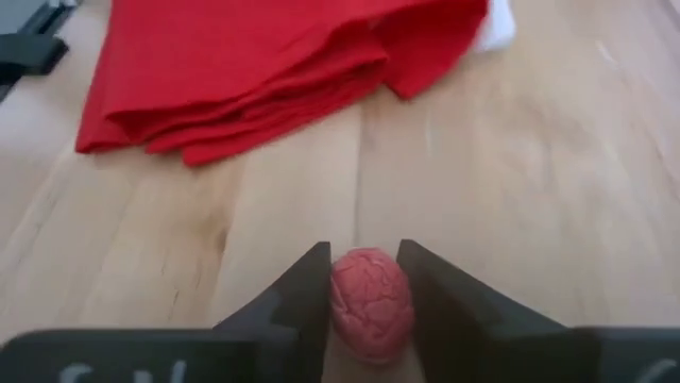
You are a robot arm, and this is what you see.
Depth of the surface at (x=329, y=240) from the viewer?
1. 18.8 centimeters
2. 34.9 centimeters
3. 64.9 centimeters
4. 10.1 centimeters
4
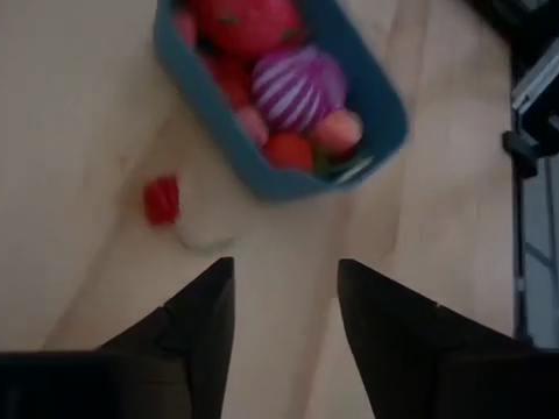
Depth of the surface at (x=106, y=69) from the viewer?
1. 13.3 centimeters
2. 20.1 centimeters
2
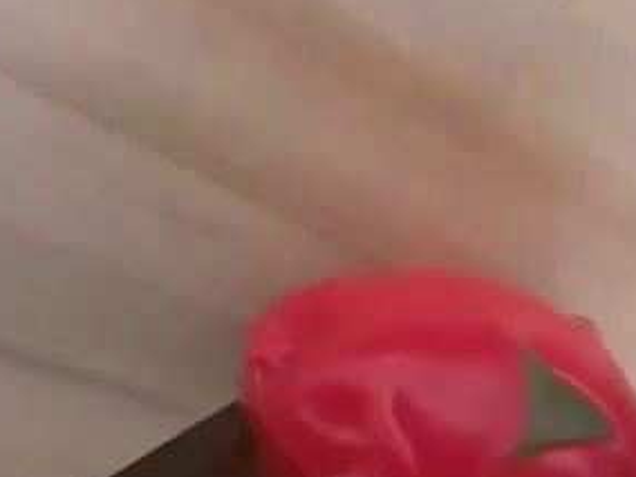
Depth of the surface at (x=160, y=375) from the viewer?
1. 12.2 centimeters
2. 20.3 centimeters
1
